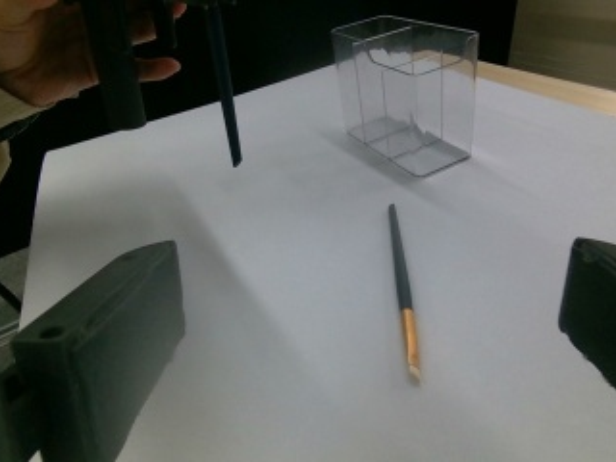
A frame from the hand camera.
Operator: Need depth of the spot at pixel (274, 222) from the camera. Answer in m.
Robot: 0.327m.
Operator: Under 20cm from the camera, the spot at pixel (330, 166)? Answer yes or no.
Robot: No.
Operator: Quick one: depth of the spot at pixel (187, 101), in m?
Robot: 0.904m.
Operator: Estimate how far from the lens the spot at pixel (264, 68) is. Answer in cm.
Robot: 94.1cm.
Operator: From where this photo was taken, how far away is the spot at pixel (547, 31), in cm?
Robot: 132.3cm.
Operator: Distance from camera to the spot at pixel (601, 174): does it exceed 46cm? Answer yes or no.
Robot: No.
